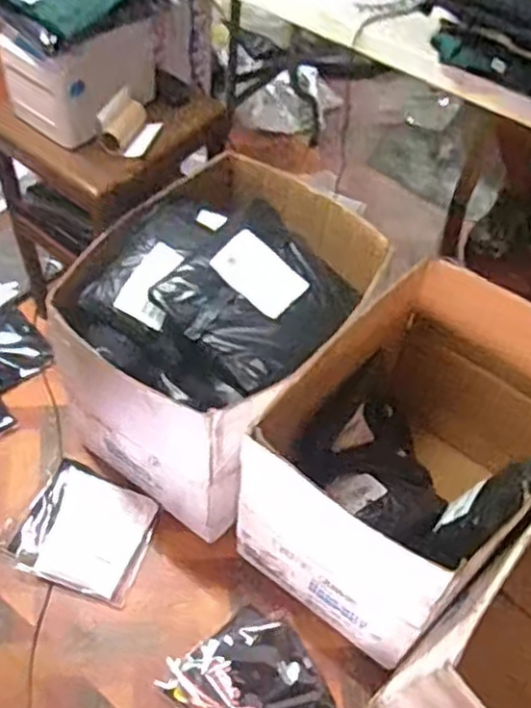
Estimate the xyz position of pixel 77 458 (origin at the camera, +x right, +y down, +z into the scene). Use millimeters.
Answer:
(-420, 237, 1542)

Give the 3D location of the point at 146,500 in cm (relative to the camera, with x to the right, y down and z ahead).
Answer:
(-26.9, 33.4, 155.1)

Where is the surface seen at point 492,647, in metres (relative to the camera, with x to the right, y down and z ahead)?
(0.458, 0.594, 1.368)

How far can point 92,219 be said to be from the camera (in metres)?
1.41

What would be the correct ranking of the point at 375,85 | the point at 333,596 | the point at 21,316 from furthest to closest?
the point at 375,85, the point at 21,316, the point at 333,596

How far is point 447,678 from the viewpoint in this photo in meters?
0.95

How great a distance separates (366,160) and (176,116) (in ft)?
3.14

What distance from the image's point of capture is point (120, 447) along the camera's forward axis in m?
1.50

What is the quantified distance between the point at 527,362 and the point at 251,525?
2.097 ft

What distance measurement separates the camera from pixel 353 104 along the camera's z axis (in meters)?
2.31

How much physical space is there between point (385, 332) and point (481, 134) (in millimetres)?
957

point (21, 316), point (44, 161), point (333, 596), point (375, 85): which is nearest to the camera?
point (333, 596)

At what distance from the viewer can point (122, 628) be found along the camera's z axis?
1.34 m

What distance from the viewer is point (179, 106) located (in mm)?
1506

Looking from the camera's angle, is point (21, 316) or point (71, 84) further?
point (21, 316)

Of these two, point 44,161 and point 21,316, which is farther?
point 21,316

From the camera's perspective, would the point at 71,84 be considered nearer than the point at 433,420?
Yes

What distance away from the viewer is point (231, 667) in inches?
50.55

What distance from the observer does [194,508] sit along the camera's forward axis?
1.45 m

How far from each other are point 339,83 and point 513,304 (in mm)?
1052

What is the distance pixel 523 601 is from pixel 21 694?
1020 mm

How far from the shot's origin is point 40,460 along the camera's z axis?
1593 millimetres

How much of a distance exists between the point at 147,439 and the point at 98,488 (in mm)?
187
